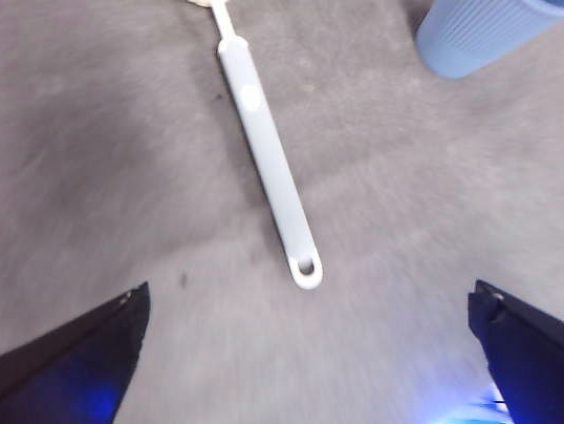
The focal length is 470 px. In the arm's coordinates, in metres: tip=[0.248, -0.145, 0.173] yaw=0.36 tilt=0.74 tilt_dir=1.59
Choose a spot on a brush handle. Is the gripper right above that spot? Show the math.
Brush handle: at (233, 48)
Going straight down, the gripper lands at: (232, 335)
Error right in the image ≈ -0.011 m
Error up in the image ≈ 0.179 m
Image right, in the arm's axes = (cos(yaw), sin(yaw)) = (cos(0.36), sin(0.36)) = (0.936, 0.352)
Image up, in the arm's axes = (-sin(yaw), cos(yaw)) = (-0.352, 0.936)
Move = error right · image right + error up · image up = -0.011 · (0.936, 0.352) + 0.179 · (-0.352, 0.936) = (-0.073, 0.164) m
New position = tip + move = (0.248, -0.145) + (-0.073, 0.164) = (0.175, 0.019) m
Length of the move = √((-0.073)² + 0.164²) = 0.180 m
Lined up (within 0.02 m)? 0.180 ≥ 0.02, so no
